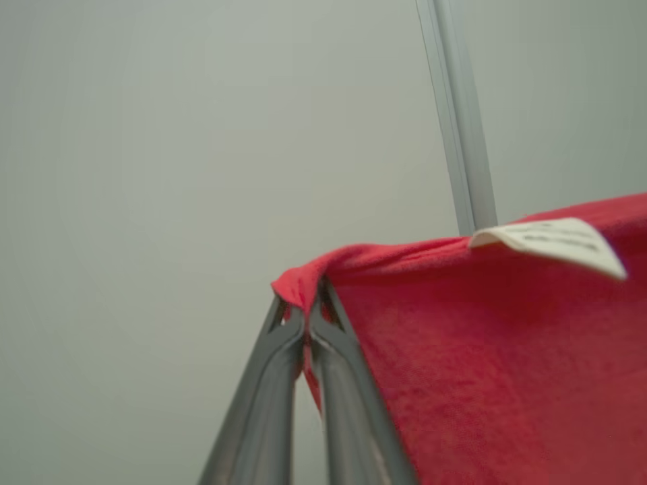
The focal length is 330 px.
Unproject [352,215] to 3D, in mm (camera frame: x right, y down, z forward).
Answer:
(43, -40, 500)

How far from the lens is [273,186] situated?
1.574 ft

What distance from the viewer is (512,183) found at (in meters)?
0.53

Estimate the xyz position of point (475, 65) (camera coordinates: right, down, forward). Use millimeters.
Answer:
(226, -265, 502)

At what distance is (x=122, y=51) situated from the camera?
434 millimetres

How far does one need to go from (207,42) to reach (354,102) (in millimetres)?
217

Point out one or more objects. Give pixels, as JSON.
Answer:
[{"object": "garment", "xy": [520, 351]}, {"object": "white label", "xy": [554, 243]}]

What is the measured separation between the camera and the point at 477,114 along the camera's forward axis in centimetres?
51.1

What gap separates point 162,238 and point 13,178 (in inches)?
8.40

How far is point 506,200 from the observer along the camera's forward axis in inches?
20.98

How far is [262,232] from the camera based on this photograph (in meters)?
0.48

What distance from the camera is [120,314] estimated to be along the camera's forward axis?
1.497 feet

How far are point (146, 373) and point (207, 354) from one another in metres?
0.09

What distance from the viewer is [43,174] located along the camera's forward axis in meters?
0.43

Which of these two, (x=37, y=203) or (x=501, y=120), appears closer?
(x=37, y=203)

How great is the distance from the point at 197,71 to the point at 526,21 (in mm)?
490

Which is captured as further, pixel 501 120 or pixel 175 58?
pixel 501 120
